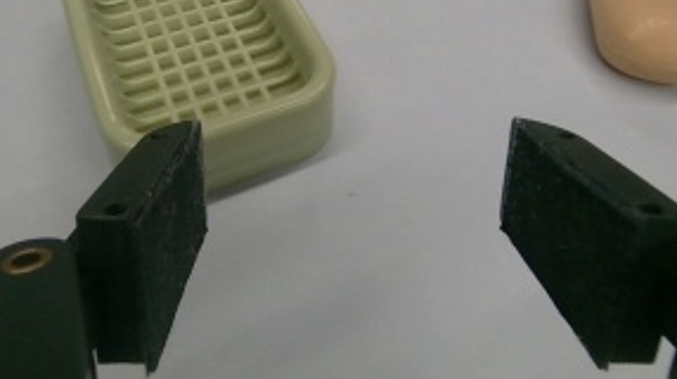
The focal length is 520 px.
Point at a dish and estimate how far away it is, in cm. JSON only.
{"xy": [197, 39], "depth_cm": 21.5}
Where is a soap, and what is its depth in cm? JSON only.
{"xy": [656, 5], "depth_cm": 22.5}
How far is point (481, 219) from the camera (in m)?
0.186
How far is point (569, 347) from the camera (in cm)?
16.1
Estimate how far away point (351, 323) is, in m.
0.163
